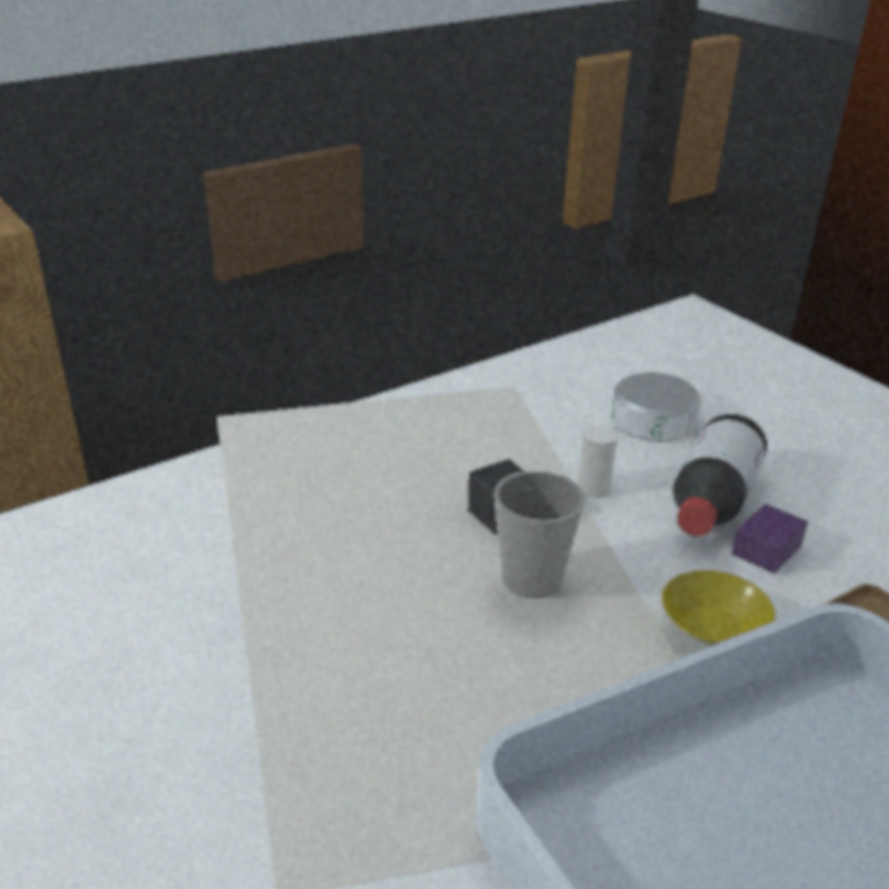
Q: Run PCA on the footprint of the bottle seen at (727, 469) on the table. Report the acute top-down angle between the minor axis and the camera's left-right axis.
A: ~25 degrees
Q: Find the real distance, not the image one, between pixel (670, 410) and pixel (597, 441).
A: ~129 millimeters
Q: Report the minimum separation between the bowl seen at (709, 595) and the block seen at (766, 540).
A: ~54 millimeters
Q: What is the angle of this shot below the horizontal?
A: ~32 degrees
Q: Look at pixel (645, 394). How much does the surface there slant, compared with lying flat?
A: ~1 degree
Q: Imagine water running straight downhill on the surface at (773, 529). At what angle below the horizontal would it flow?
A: ~1 degree
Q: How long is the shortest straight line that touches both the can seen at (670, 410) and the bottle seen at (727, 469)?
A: ~37 millimeters
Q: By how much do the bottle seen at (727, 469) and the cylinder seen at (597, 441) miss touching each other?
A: ~56 millimeters
